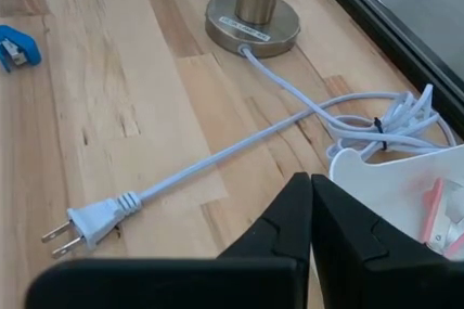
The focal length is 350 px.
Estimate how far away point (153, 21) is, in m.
0.352
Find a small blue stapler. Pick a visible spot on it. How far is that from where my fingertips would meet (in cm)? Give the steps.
Where the fingertips would meet: at (311, 187), depth ≈ 10.9 cm
Small blue stapler: at (14, 44), depth ≈ 27.6 cm
Forward = object depth - fingertip depth = 27.6 - 10.9 = 16.7 cm
Right of the fingertips ≈ -21.7 cm
Down from the fingertips ≈ -8.4 cm
Straight-line distance = sqrt(forward^2 + right^2 + down^2) = sqrt(16.7^2 + (-21.7)^2 + (-8.4)^2) = 28.6 cm
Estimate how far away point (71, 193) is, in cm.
22.4
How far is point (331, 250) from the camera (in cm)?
7.5
